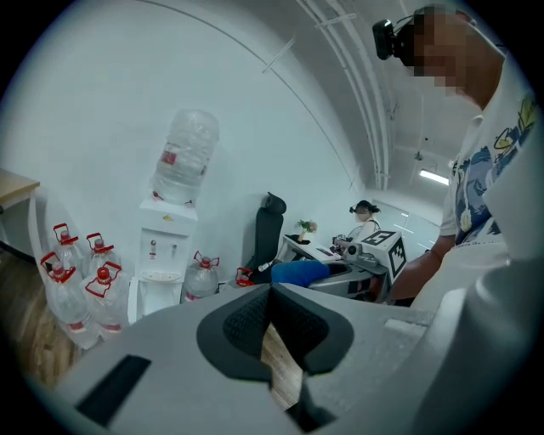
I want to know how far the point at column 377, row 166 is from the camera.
Roughly 2.23 metres.

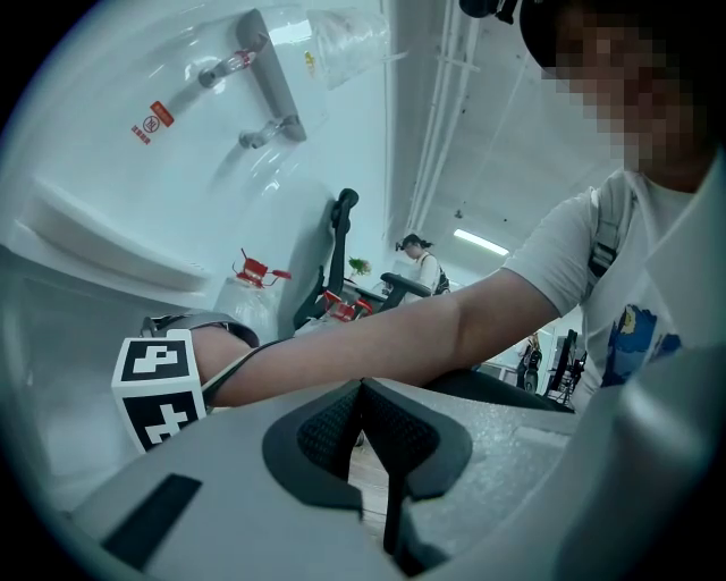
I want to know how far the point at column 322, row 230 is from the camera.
Roughly 1.03 metres.

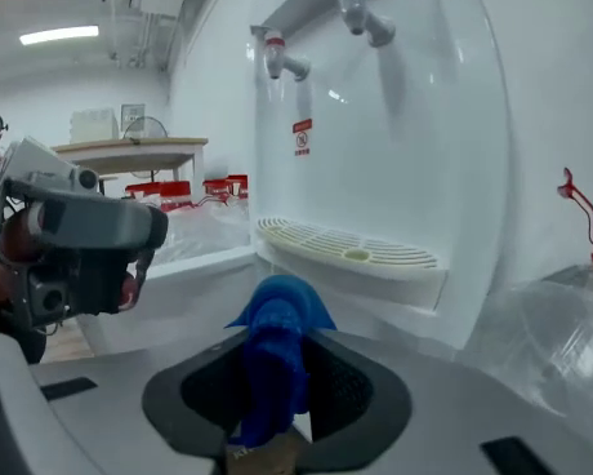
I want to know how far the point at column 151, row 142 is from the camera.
Roughly 0.72 metres.

